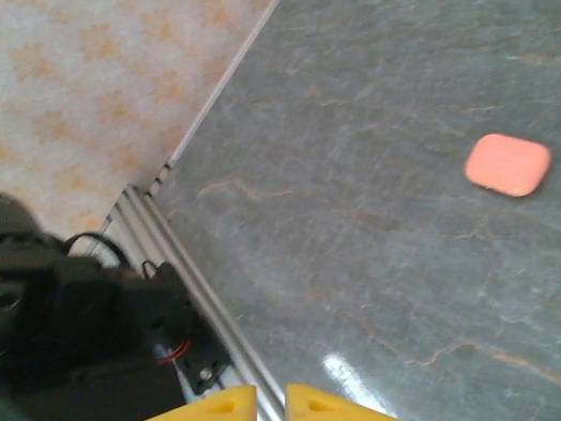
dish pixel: not found
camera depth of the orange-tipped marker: not in this picture
pixel of the pink case: (505, 165)
